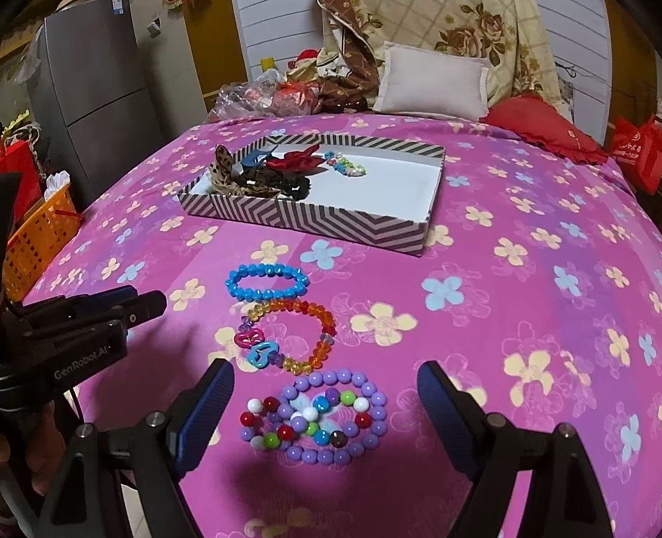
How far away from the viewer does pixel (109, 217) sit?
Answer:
43.3 cm
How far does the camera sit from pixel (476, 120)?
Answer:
71.1 cm
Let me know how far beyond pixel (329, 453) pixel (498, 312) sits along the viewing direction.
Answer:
6.0 cm
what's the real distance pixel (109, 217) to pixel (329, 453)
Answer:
60.4 cm
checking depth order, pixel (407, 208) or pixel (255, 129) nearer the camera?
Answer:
Pixel (407, 208)
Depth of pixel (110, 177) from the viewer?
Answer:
97.3 cm
